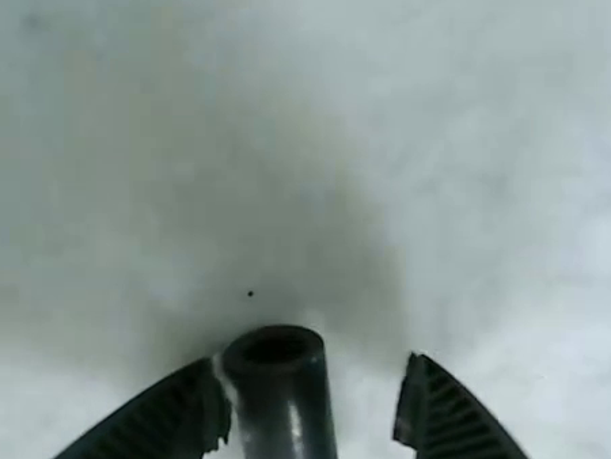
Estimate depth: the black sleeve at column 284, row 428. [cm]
12.5
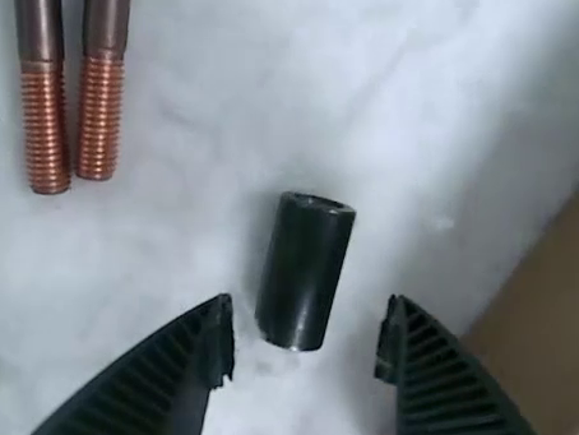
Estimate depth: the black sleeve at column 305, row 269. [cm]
13.8
